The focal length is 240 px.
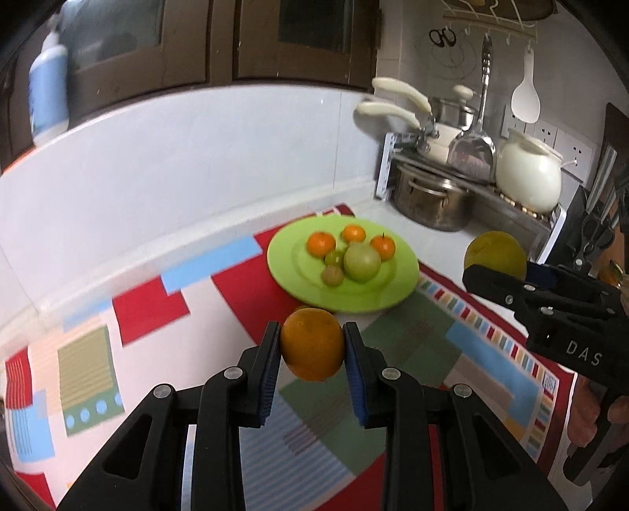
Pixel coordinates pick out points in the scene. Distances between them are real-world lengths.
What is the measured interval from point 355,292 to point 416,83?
524 mm

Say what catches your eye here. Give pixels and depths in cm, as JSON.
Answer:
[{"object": "green plate", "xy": [397, 291], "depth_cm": 29.5}, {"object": "green pear", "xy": [362, 261], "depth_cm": 29.6}, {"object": "patchwork mat", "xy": [413, 346], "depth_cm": 24.8}]

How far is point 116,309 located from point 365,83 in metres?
0.655

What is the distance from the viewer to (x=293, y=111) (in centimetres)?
32.0

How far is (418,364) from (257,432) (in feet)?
0.581

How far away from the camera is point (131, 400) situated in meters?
0.170

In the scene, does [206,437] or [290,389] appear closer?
[206,437]

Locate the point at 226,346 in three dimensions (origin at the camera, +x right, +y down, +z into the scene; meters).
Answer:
(-0.092, 0.086, 0.240)

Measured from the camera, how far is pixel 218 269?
1.078 feet

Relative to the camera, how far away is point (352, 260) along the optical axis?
0.983 ft

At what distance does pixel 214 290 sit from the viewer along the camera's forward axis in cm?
30.1

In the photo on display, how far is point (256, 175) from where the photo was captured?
34.7 centimetres

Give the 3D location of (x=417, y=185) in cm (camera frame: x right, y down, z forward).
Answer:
(21.1, -16.2, 42.9)

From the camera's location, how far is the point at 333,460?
0.508 ft

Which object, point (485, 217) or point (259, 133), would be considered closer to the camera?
point (259, 133)

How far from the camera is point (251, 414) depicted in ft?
0.207

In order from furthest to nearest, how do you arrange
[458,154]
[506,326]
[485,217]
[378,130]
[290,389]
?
[485,217] → [378,130] → [458,154] → [506,326] → [290,389]

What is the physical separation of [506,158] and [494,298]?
365mm
